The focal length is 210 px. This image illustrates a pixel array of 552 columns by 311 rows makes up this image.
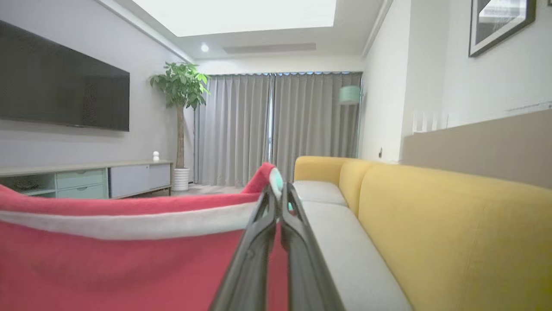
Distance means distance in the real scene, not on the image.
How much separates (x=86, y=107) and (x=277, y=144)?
256.7 centimetres

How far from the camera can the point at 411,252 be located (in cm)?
64.3

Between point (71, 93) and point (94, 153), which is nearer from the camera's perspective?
point (71, 93)

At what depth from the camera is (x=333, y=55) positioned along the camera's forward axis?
3.434 meters

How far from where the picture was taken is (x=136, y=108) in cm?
271.8

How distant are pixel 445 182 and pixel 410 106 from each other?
1220mm

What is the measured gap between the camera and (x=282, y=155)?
3760 mm

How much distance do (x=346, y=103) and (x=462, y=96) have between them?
1873 mm

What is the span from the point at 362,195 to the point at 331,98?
2543 mm

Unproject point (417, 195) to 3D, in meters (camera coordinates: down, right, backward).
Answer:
(0.075, 0.458, -0.684)

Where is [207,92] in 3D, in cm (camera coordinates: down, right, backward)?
(-138.0, -119.6, -365.0)

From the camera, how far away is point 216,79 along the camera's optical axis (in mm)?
3884

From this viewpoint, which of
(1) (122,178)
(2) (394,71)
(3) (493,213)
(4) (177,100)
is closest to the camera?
(3) (493,213)

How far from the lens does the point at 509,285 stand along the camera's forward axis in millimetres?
404

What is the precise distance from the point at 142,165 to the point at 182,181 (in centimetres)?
88.7

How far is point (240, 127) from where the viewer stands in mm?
3878

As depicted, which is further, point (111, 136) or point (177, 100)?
point (177, 100)

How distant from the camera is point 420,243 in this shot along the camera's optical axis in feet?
1.982

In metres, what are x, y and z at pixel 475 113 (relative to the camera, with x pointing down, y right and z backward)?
(-0.340, 1.140, -1.176)

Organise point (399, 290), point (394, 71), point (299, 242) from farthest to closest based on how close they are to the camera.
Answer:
1. point (394, 71)
2. point (399, 290)
3. point (299, 242)

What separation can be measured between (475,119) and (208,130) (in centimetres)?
372.8

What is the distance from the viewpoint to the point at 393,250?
0.785 meters

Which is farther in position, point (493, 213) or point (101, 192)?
point (101, 192)
